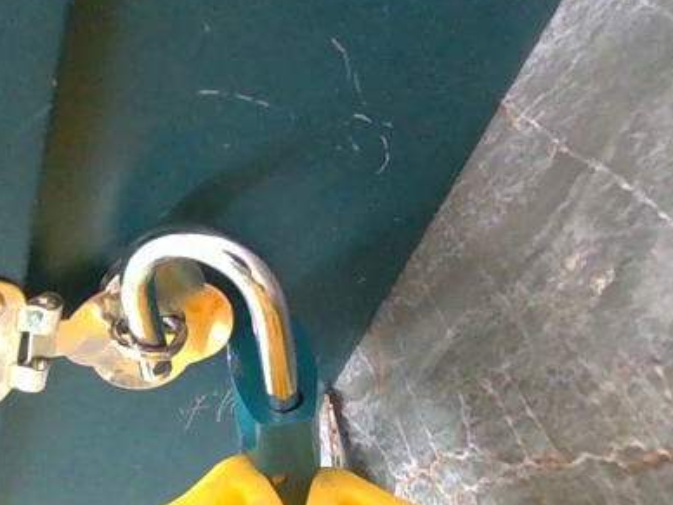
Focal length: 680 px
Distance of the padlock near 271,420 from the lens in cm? 8.5
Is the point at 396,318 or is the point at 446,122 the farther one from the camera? point at 396,318
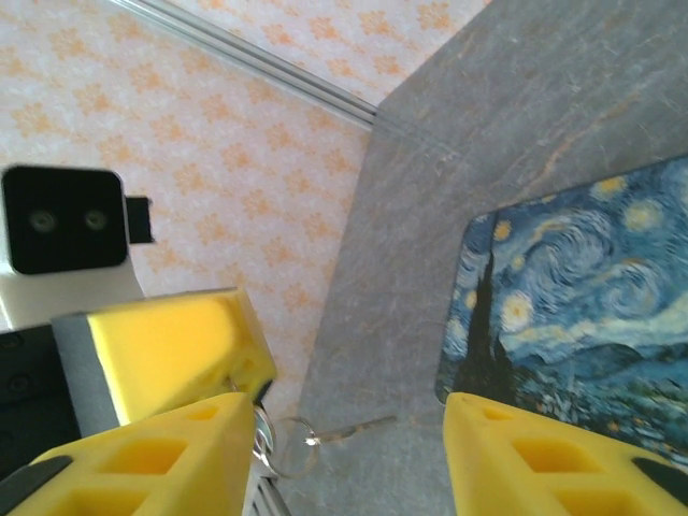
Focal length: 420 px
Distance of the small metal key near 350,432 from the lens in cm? 49.9
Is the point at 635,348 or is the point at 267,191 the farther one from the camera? point at 267,191
